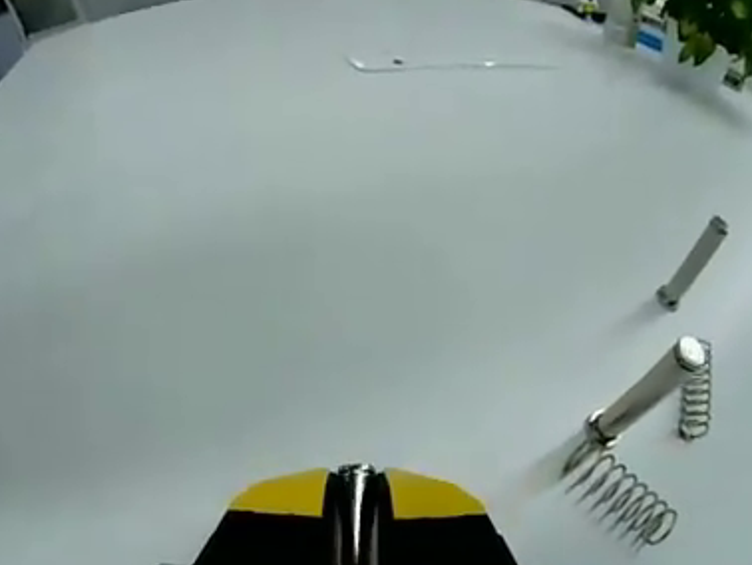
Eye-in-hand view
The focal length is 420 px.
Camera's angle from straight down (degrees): 42
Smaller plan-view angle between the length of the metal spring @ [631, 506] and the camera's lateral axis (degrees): 44
